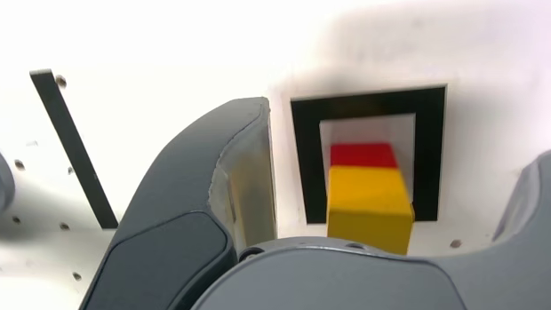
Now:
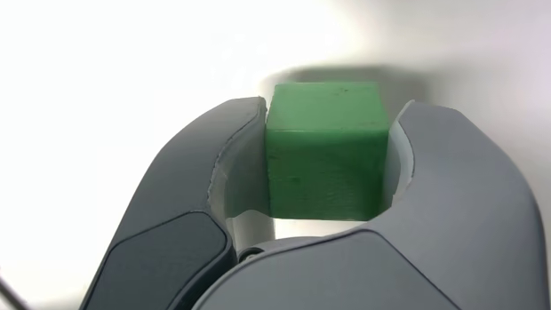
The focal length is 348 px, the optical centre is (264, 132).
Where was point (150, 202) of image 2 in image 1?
on the gripper
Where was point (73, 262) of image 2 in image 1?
[171, 73]
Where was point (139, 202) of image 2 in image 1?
on the gripper
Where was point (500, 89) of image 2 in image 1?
out of view
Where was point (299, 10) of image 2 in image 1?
out of view
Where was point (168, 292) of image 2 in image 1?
on the gripper
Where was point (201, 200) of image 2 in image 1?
on the gripper
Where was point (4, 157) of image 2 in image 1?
out of view
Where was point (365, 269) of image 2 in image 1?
on the gripper
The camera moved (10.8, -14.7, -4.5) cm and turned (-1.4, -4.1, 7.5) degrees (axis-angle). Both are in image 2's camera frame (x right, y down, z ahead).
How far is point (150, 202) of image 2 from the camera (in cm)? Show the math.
Match in image 1: it moves with the camera, so can't triangulate
Depth by eye ≈ 7.9 cm
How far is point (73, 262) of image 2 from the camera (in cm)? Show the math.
Match in image 1: (171, 73)
Lens distortion: small
With the camera's turn undone = (171, 73) rotated by (1.4, 4.1, -7.5) degrees = (190, 76)
Disparity in y = 76 − 262 = -186 px
Pixels from centre = 76 − 132 = -56 px
Depth = (focal length × move down − pixels from centre × move ahead) / disparity = (348 × (-14.7) − (-56) × (-4.5)) / (-186) = (-5115.6 − 252) / (-186) = -5367.6 / (-186) = 28.9 cm
